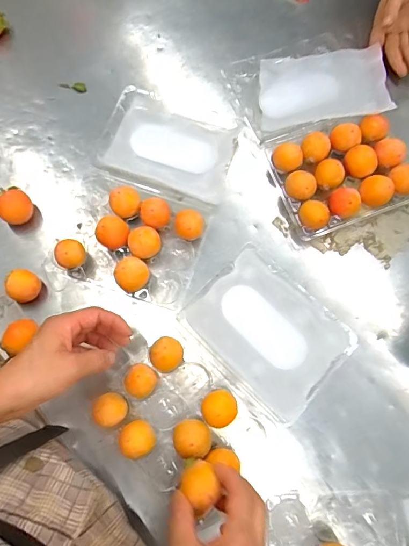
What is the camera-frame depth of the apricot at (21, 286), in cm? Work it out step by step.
Edges: (4, 286), (42, 286)
Physical size across the view: about 5.0 cm
Size in pixels = 42 - 4 = 38 px
Focal length: about 390 px
Distance = focal length * physical size / size in pixels = 390 * 5.0 / 38 = 51.3 cm
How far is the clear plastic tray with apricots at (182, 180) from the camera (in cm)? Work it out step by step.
Edges: (215, 120), (147, 301)
Physical size across the view: about 26.8 cm
Size in pixels = sqrt((215 - 147)^2 + (301 - 120)^2) = 193 px
Distance = focal length * physical size / size in pixels = 390 * 26.8 / 193 = 54.2 cm
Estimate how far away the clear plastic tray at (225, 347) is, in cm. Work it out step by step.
Edges: (73, 389), (319, 389)
Physical size across the view: about 30.7 cm
Size in pixels = 319 - 73 = 246 px
Distance = focal length * physical size / size in pixels = 390 * 30.7 / 246 = 48.7 cm
